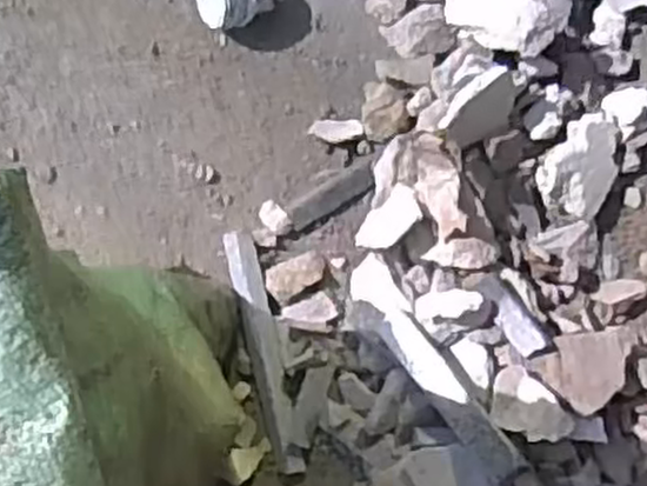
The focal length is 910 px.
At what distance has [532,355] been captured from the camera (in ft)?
1.772

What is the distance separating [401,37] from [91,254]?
257 mm

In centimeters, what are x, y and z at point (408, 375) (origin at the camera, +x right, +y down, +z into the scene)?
(5.1, 8.1, 55.5)

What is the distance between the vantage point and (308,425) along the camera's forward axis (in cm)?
58.4

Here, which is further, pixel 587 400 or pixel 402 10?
pixel 402 10

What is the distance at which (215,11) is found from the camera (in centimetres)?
60.2

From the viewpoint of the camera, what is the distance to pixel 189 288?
0.570 meters

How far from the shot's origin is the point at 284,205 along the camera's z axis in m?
0.598

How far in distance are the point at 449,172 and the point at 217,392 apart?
7.57 inches

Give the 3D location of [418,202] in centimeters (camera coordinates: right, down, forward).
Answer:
(5.6, -2.4, 54.8)

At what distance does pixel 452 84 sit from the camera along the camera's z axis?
1.870 ft

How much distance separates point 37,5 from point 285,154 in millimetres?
207

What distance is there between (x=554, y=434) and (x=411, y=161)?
18.4 cm

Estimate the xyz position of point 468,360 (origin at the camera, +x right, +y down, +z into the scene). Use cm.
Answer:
(8.7, 7.1, 55.4)

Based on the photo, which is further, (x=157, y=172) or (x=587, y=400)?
(x=157, y=172)

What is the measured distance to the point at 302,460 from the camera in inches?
23.38

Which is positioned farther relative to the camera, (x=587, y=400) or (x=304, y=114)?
(x=304, y=114)

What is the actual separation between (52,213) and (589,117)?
362 millimetres

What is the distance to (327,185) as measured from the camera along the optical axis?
0.593 m

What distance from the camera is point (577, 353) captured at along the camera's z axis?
54.5 cm

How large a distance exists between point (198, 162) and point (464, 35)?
19.3 centimetres
